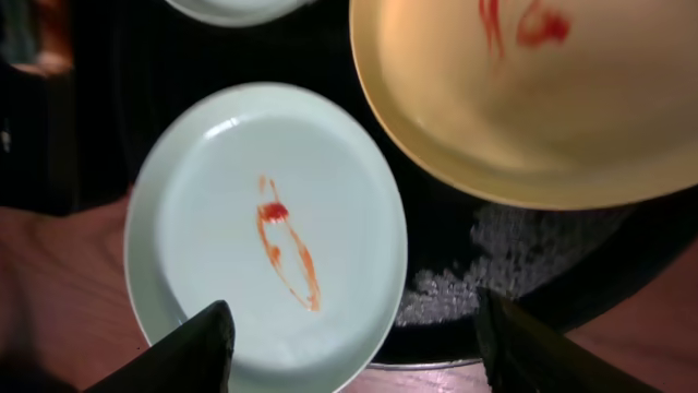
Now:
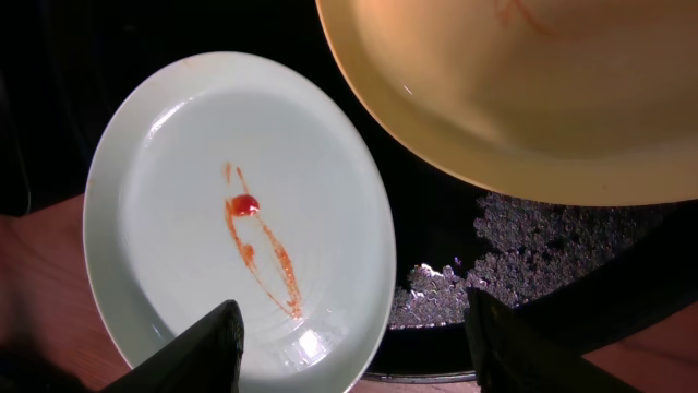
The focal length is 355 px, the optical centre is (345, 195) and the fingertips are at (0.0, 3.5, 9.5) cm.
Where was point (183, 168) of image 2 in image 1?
[222, 179]
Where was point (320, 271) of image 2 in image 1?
[338, 270]
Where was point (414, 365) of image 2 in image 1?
[417, 354]
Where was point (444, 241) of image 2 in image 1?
[444, 248]
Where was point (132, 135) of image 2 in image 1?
[180, 148]
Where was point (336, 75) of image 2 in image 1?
[361, 108]
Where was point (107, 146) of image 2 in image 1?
[157, 156]
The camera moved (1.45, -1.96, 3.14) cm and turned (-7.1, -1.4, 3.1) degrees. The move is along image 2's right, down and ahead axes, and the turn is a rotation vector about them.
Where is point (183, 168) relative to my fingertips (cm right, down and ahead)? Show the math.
Match in image 1: (222, 179)
Lens distortion: small
Corrected for the turn = (222, 179) rotated by (7.1, 1.4, -3.1) degrees = (228, 141)
Shift in x = 228 − 183 = 45 px
Pixels from centre = 228 − 345 = -117 px
Depth = (focal length × move right − pixels from centre × move ahead) / shift = (355 × 1.45 − (-117) × 3.14) / 45 = (514.75 − (-367.38)) / 45 = 882.13 / 45 = 19.6 cm
Right of the camera = (x − centre x) × depth / focal length = (183 − 345) × 19.6 / 355 = -8.9 cm
Down from the camera = (y − centre y) × depth / focal length = (168 − 195) × 19.6 / 355 = -1.5 cm
From the fingertips = (right, down, depth) − fingertips = (-8.9, -1.5, 19.6) − (0.0, 3.5, 9.5) = (-8.9, -5.0, 10.1) cm
Between the fingers? no
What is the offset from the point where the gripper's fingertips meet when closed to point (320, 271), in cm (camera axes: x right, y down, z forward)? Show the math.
Match in image 1: (338, 270)
Lens distortion: small
Corrected for the turn = (338, 270) rotated by (7.1, 1.4, -3.1) degrees = (350, 225)
Shift in y = 225 − 271 = -46 px
Pixels from centre = 225 − 195 = 30 px
Depth = (focal length × move down − pixels from centre × move ahead) / shift = (355 × (-1.96) − 30 × 3.14) / (-46) = (-695.8 − 94.2) / (-46) = -790 / (-46) = 17.2 cm
Right of the camera = (x − centre x) × depth / focal length = (320 − 345) × 17.2 / 355 = -1.2 cm
Down from the camera = (y − centre y) × depth / focal length = (271 − 195) × 17.2 / 355 = 3.7 cm
From the fingertips = (right, down, depth) − fingertips = (-1.2, 3.7, 17.2) − (0.0, 3.5, 9.5) = (-1.2, 0.2, 7.7) cm
Between the fingers? no
